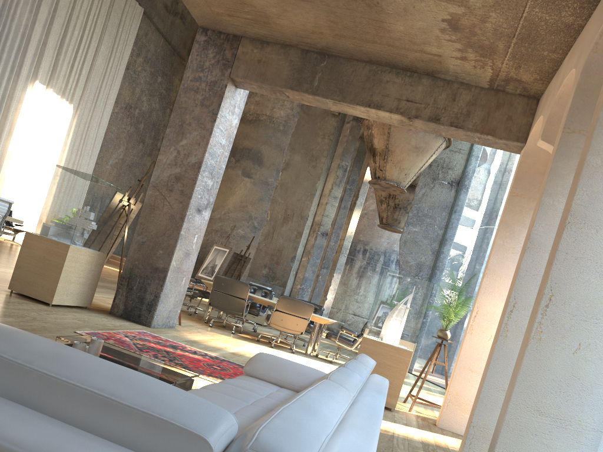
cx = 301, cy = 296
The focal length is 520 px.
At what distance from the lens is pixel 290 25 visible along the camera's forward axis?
5.87 metres

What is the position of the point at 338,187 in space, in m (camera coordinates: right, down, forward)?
(0.89, -2.61, 12.45)

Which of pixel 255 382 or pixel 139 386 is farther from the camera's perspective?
pixel 255 382

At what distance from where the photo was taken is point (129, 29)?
17.3 m

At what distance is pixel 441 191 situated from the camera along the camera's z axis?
12.3 m

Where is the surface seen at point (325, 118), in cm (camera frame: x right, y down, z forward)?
(63, -462, 1342)

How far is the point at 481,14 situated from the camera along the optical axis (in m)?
4.64

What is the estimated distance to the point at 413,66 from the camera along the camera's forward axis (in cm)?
593

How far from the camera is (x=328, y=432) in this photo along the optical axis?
3.58 ft

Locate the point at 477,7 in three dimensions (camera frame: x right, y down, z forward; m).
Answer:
(1.56, -2.55, 4.58)

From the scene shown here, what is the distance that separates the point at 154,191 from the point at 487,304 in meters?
4.29

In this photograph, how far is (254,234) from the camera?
2060 cm

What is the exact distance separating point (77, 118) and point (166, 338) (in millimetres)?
12831

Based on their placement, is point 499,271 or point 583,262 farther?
point 499,271

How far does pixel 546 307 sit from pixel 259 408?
1761 mm

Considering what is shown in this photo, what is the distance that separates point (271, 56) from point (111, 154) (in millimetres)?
13929

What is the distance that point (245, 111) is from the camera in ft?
68.4

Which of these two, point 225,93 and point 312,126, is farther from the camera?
point 312,126

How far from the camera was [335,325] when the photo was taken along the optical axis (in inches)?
770

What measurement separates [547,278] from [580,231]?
328 millimetres

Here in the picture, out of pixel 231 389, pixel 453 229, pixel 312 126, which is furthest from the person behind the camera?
pixel 453 229

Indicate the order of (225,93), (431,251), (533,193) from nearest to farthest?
1. (533,193)
2. (225,93)
3. (431,251)

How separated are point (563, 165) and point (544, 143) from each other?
1125 mm
